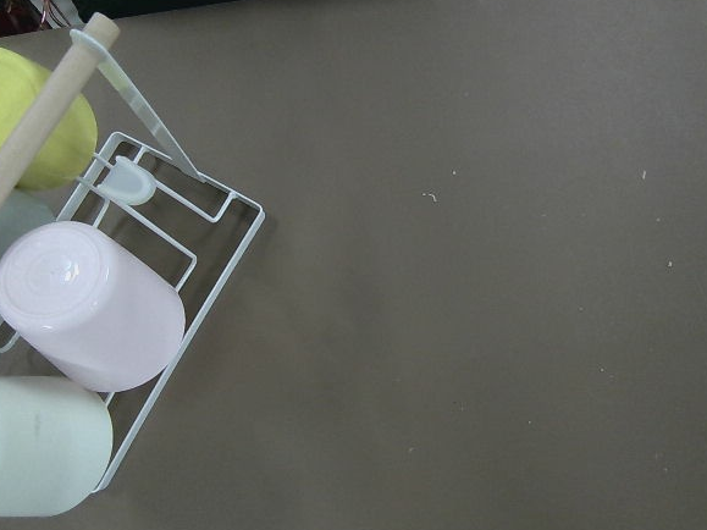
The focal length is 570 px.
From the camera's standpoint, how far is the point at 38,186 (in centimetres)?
34.2

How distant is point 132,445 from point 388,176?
26.9 centimetres

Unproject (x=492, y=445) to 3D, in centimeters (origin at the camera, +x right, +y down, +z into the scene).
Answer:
(9.7, 12.6, 39.5)

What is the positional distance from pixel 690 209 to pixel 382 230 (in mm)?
236

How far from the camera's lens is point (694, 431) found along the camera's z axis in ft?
1.31

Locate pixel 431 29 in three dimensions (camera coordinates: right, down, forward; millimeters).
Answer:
(63, -191, 466)

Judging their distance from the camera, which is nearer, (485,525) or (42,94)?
(42,94)

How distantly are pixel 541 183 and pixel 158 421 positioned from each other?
333mm

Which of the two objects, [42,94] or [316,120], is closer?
[42,94]

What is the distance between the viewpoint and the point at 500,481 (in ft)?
1.28

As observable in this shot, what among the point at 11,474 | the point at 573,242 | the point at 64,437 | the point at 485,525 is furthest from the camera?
the point at 573,242

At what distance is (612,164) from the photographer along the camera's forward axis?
1.449 ft

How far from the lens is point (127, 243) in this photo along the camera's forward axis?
0.42 m

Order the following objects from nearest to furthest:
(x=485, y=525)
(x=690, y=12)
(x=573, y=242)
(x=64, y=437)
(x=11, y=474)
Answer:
(x=11, y=474), (x=64, y=437), (x=485, y=525), (x=573, y=242), (x=690, y=12)

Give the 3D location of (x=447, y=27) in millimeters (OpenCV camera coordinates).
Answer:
(76, -193, 467)

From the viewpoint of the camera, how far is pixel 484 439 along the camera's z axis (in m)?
0.40

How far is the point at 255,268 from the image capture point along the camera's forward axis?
422 mm

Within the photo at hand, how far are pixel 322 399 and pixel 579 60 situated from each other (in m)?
0.34

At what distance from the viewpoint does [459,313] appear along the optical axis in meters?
0.41

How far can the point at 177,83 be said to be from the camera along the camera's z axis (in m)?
0.45

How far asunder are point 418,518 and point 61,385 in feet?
0.80

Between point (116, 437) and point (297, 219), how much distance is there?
0.659 ft

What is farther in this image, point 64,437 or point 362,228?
point 362,228
